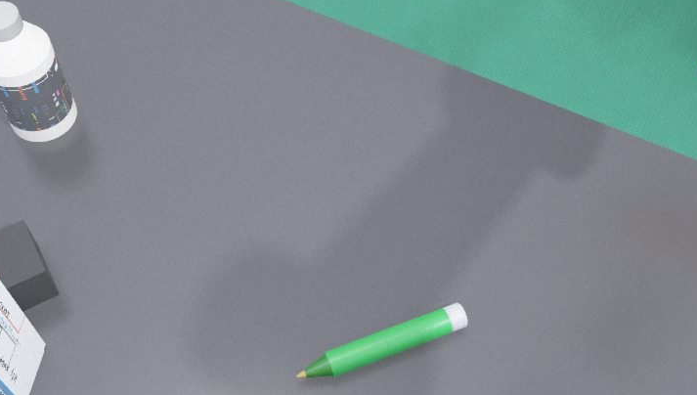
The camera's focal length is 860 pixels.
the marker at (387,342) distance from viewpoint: 61.2 cm.
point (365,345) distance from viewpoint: 61.0 cm.
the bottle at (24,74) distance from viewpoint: 66.0 cm.
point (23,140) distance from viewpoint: 72.8 cm.
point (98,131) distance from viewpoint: 73.4 cm.
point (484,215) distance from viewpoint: 69.3 cm.
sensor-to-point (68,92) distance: 72.2 cm.
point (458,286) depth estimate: 65.8 cm.
